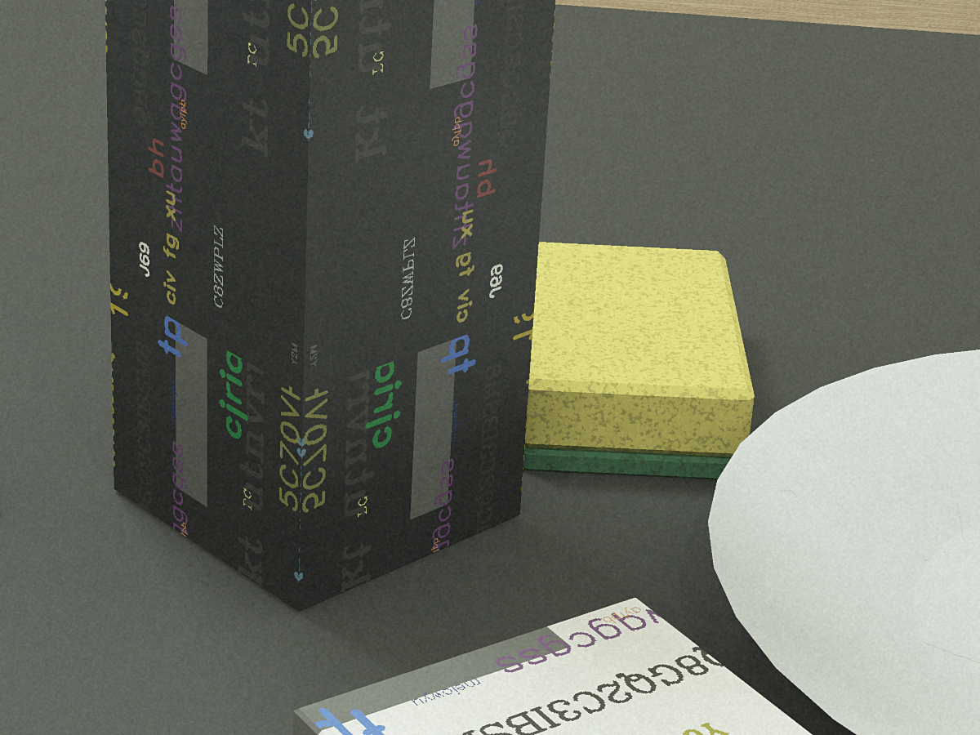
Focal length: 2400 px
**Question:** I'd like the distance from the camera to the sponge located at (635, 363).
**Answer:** Roughly 58.5 cm from the viewpoint.

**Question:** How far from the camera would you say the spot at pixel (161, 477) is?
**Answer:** 54.8 cm.

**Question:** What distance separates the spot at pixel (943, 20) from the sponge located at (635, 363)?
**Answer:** Best guess: 351.9 cm.

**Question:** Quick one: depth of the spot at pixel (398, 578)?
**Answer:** About 53.7 cm.

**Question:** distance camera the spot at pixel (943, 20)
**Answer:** The camera is 398.2 cm from the spot at pixel (943, 20).

